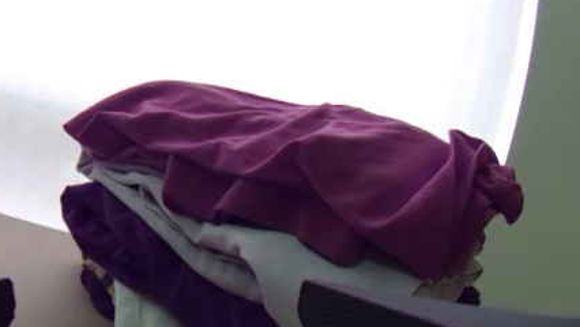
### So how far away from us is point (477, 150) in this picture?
Roughly 246 millimeters

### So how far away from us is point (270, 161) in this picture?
Roughly 256 millimeters

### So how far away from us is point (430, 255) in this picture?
Roughly 219 millimeters

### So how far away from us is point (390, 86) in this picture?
Roughly 701 millimeters

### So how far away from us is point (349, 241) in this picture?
Roughly 239 millimeters

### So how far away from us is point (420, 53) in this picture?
Roughly 704 millimeters

